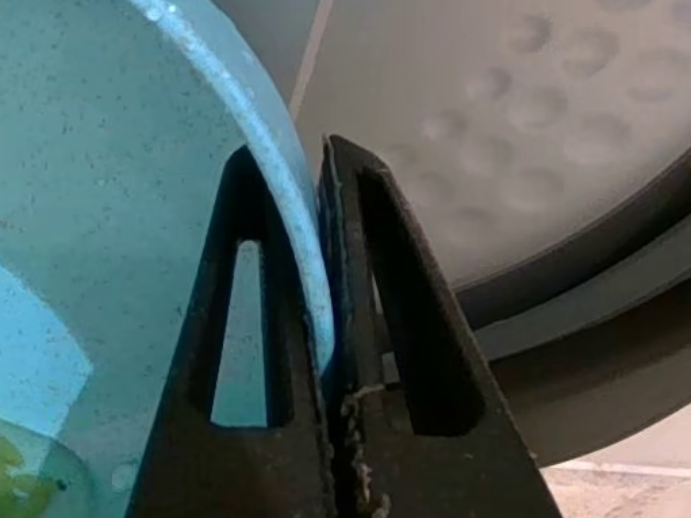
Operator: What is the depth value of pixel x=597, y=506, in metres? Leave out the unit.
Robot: 0.43
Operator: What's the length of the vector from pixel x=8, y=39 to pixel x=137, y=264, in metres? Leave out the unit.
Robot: 0.05
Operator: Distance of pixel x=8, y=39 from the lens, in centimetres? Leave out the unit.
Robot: 14
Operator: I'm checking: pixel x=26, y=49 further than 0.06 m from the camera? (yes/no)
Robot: yes
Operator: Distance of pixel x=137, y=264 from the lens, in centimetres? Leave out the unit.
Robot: 16
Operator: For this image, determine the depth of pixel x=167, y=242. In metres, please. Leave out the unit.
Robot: 0.16
